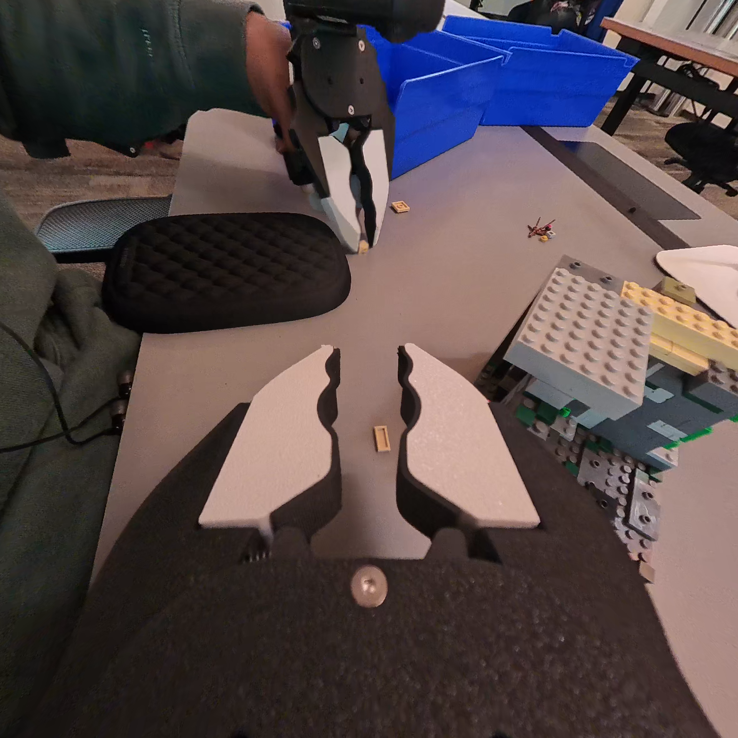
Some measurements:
the point at (711, 3) z-depth	318.2 cm
the point at (524, 723) observed depth	3.7 cm
point-to-point distance the point at (408, 395)–the point at (309, 53)	25.7 cm
lens-to-point at (231, 347) distance	22.3 cm
lens-to-point at (309, 53) distance	21.2 cm
the point at (408, 395) range from camera	9.9 cm
